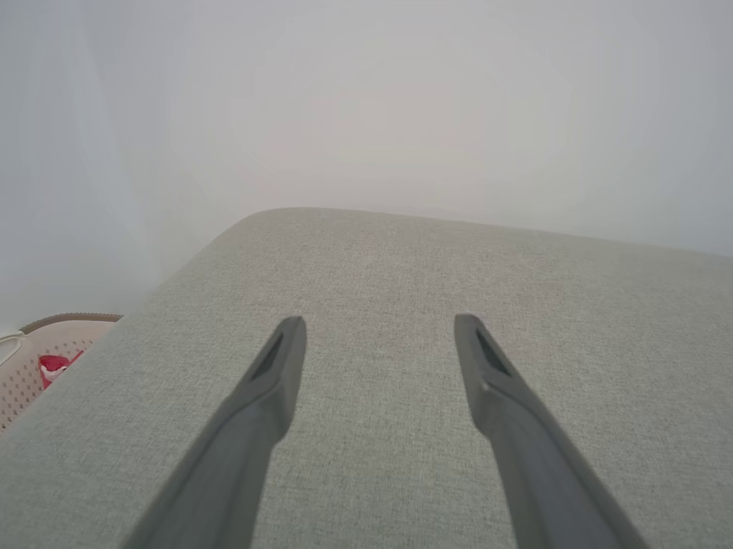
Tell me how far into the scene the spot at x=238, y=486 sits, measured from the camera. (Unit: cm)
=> I'd say 7 centimetres.
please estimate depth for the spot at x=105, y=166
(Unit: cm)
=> That's 72 centimetres.
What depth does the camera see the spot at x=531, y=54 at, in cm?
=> Depth: 52 centimetres.
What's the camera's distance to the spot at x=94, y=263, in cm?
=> Roughly 75 centimetres.
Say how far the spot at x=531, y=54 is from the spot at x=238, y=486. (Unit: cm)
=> Best guess: 64 centimetres.
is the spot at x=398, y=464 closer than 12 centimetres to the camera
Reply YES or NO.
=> NO
